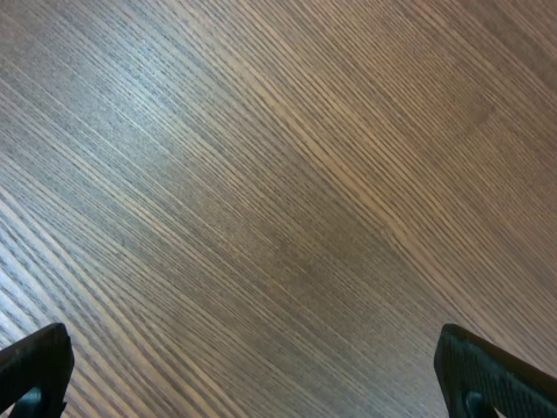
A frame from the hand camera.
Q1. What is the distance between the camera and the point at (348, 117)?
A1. about 0.211 m

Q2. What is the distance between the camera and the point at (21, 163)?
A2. about 0.183 m

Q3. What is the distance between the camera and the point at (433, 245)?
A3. about 0.220 m

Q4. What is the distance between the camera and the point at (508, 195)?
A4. about 0.228 m

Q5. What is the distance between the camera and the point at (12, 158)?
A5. about 0.182 m

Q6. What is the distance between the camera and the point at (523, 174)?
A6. about 0.229 m

